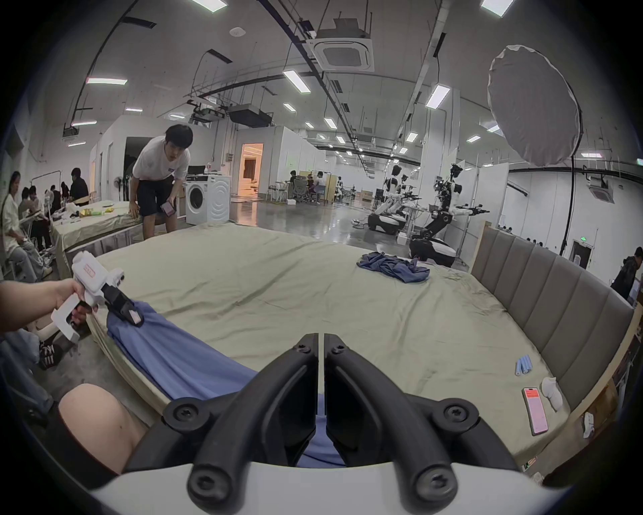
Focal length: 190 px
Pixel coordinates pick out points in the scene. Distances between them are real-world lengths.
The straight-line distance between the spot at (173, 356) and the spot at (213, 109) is 28.0 feet.
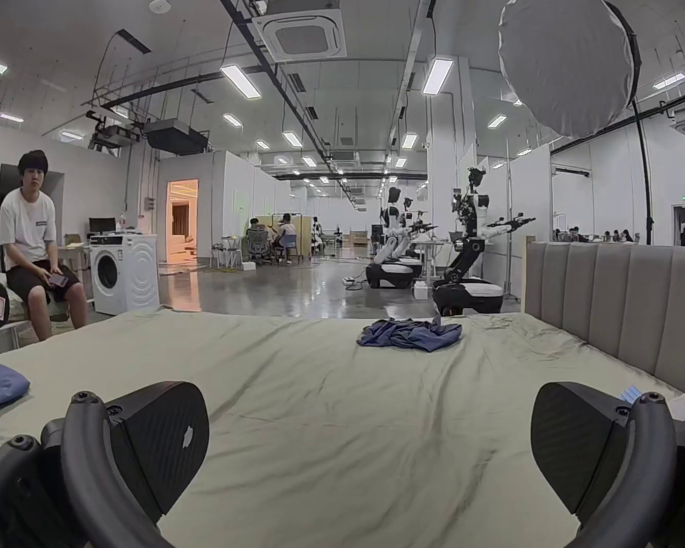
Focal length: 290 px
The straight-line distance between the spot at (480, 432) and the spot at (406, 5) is 20.8 feet.
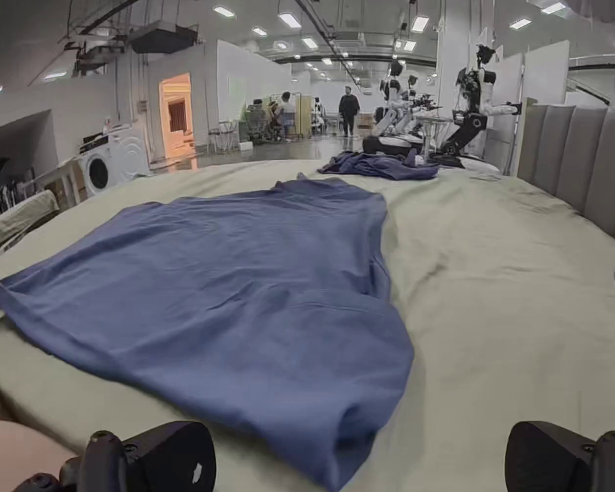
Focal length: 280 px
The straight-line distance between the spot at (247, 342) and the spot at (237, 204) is 1.3 feet.
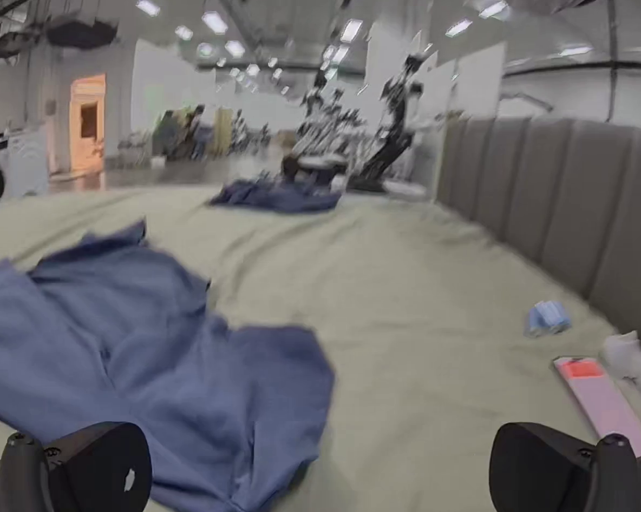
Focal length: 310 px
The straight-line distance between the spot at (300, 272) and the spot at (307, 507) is 1.1 feet.
